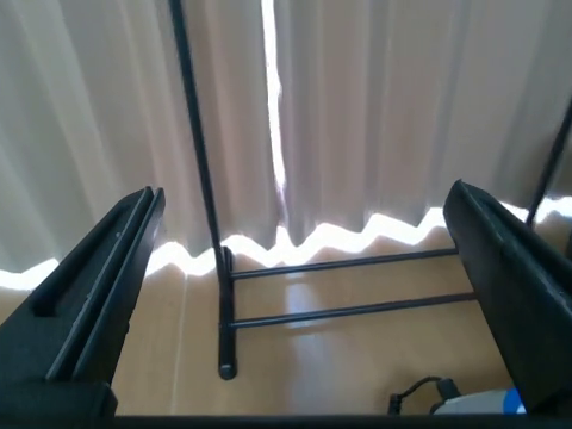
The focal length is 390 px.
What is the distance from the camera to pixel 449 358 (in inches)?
34.08

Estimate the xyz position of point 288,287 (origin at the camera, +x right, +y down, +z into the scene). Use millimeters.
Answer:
(4, 194, 1043)

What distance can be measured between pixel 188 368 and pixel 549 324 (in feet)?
2.867

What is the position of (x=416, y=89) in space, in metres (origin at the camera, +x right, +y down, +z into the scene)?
(0.302, -0.292, 0.915)

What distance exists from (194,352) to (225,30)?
0.722 meters

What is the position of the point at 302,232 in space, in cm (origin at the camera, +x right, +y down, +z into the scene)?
(4.2, 5.1, 111.8)

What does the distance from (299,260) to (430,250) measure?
0.370 metres

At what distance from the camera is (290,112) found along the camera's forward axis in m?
0.892

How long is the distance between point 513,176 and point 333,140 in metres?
0.548

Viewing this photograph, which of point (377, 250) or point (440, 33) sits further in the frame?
point (377, 250)

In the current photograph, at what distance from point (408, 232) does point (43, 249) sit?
41.52 inches

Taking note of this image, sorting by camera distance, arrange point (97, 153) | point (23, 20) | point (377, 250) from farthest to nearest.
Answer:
point (377, 250) → point (97, 153) → point (23, 20)

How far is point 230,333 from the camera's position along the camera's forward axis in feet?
3.026

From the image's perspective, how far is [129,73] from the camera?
81.9cm

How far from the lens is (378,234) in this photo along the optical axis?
1.173 m

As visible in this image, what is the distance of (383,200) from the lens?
3.692ft

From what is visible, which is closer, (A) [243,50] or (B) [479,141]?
(A) [243,50]

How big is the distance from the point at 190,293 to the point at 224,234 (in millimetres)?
203

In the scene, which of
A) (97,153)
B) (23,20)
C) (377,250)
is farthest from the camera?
(377,250)

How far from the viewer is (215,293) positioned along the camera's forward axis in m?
1.037

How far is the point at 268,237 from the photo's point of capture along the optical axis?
111.2cm

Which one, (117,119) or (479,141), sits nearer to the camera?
(117,119)

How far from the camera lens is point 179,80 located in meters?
0.820
